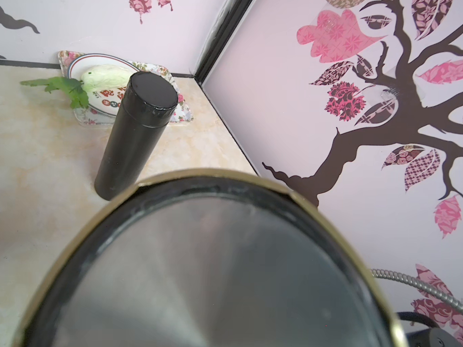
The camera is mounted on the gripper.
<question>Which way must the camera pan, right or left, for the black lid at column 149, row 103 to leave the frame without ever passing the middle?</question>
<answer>right</answer>
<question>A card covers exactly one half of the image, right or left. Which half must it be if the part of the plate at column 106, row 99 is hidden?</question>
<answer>left</answer>
